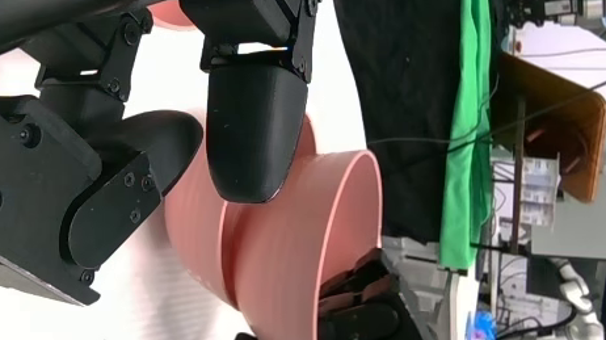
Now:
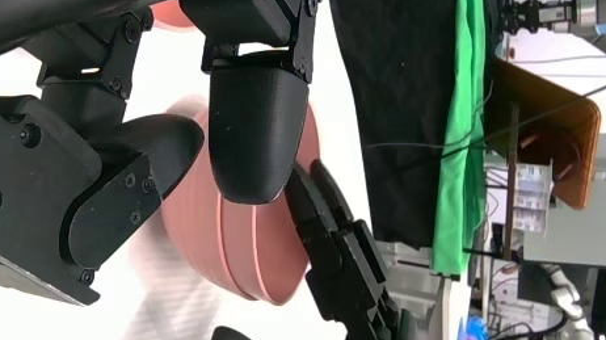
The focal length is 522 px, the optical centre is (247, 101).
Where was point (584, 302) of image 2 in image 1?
[593, 296]
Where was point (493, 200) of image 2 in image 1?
[501, 194]
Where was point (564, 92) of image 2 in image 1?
[571, 85]
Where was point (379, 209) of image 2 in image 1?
[387, 205]
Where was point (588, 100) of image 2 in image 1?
[595, 93]
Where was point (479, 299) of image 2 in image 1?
[487, 294]
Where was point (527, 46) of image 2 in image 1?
[534, 39]
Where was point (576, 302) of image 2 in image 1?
[585, 296]
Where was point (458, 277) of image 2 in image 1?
[465, 272]
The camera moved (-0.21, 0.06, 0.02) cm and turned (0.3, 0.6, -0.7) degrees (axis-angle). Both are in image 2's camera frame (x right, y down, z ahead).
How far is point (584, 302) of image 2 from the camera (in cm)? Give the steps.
In image 1: (593, 296)
Lens distortion: small
With the camera's turn undone = (593, 296) rotated by (-0.3, -0.6, 0.7) degrees = (583, 302)
Disparity in x = 583 - 584 = -1 px, too small to triangulate
Estimated depth ≈ 266.9 cm
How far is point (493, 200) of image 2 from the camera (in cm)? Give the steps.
In image 1: (501, 194)
Lens distortion: small
With the camera's turn undone = (501, 194) rotated by (-0.3, -0.6, 0.7) degrees = (493, 199)
Disparity in y = 199 - 200 = -1 px, too small to triangulate
Estimated depth ≈ 139.8 cm
